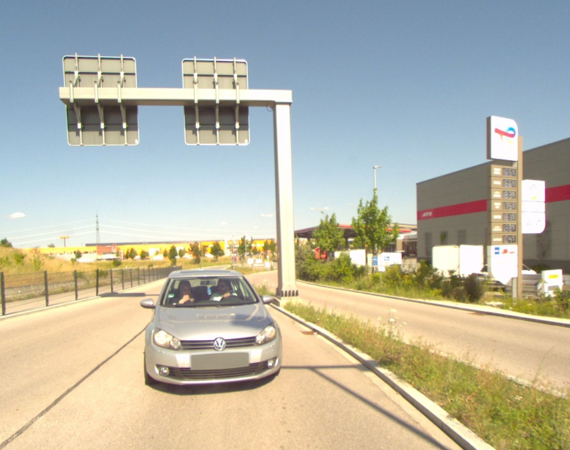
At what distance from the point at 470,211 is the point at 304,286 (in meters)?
19.3

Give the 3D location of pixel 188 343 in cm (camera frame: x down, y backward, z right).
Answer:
(138, -410, -113)

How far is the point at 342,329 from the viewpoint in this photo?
731 cm

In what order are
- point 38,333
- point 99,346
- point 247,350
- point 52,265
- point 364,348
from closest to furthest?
1. point 247,350
2. point 364,348
3. point 99,346
4. point 38,333
5. point 52,265

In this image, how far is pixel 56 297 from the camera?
2058 cm

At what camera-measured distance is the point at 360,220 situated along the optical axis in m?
21.9

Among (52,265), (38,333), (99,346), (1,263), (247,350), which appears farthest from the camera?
(52,265)

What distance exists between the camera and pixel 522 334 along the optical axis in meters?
8.40

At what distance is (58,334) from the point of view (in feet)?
27.9

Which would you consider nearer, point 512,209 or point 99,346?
point 99,346

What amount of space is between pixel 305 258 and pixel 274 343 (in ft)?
81.5

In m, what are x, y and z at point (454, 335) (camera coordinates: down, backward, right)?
(2.47, -8.35, 3.68)

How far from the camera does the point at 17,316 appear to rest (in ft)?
36.5

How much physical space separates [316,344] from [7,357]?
5951mm

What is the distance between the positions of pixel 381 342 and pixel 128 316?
837 cm

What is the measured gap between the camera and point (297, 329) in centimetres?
918

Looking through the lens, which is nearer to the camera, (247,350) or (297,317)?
(247,350)

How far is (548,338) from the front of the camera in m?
8.11

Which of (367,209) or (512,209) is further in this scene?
(367,209)

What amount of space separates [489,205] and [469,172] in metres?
25.1

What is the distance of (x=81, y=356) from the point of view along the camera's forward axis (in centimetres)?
636

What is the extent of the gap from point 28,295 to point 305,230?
51.2 m

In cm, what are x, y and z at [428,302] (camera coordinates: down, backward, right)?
(292, -1402, 520)
